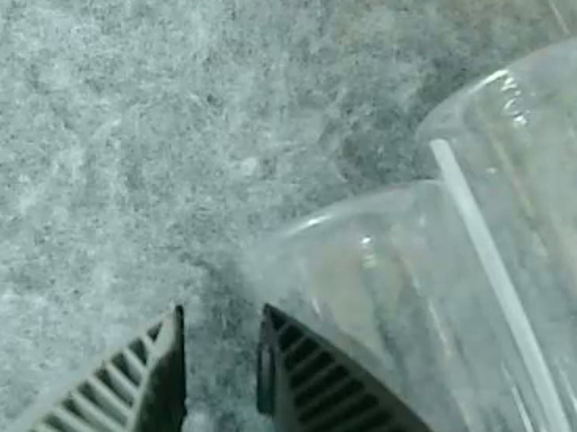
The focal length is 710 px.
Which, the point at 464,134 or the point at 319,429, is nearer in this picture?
the point at 319,429

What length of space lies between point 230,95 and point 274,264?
0.045m

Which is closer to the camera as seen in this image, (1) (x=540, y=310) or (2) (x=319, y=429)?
(2) (x=319, y=429)

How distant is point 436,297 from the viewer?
0.164 m

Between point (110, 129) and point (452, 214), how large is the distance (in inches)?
3.36

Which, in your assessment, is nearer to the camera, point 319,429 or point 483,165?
point 319,429

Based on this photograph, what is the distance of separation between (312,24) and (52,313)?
0.097 meters

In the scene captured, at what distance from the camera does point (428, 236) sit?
169mm

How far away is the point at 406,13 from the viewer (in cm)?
18.9

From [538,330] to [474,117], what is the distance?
0.177 feet

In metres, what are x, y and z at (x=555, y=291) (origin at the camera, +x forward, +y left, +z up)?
(0.163, -0.060, -0.017)

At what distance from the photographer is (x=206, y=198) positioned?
0.171m

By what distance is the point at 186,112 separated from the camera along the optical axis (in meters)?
0.177

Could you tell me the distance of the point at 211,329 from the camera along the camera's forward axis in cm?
16.2

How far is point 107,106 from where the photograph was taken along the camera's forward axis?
17.7 centimetres

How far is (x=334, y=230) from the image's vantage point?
0.168 m

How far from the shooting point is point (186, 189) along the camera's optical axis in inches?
6.75

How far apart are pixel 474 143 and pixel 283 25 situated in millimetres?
57

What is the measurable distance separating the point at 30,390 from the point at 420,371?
0.287 ft

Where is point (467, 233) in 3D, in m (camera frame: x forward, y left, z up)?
(0.168, -0.042, -0.004)

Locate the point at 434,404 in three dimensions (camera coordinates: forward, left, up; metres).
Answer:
(0.157, -0.032, -0.042)
